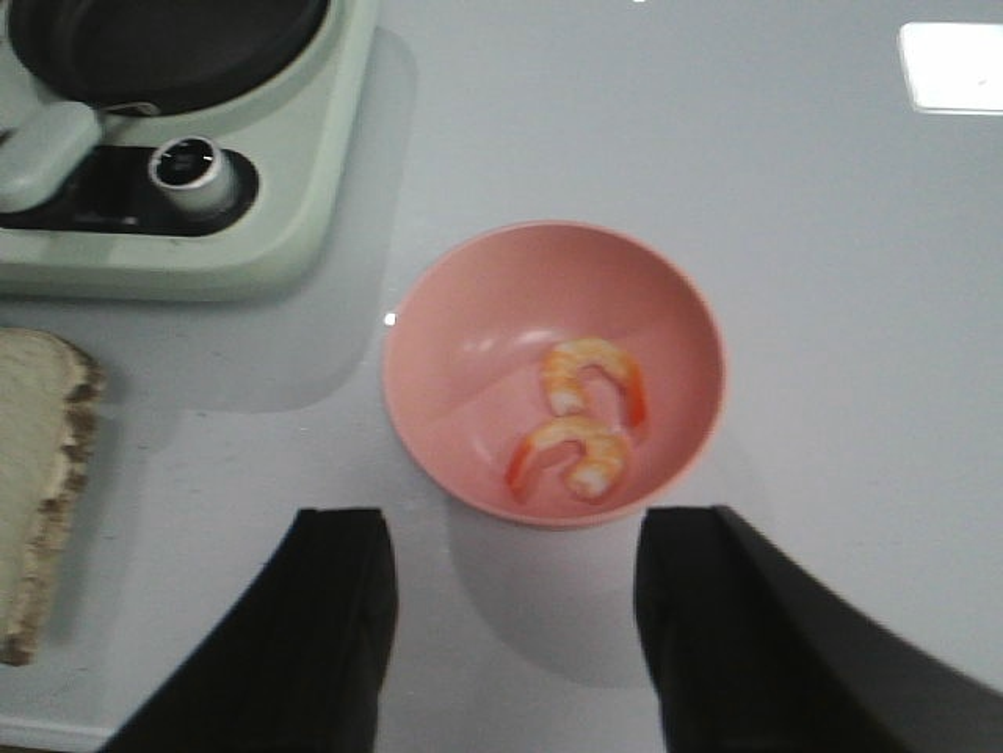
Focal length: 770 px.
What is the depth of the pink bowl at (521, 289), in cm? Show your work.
Actual span: about 13.2 cm
Edges: (440, 258), (667, 486)
Span in the image = sqrt((667 - 440)^2 + (486 - 258)^2) = 322 px
Distance from the camera = focal length * actual span / span in the image = 770 * 13.2 / 322 = 31.6 cm
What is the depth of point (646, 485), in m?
0.300
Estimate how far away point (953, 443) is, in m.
0.333
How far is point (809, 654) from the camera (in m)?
0.079
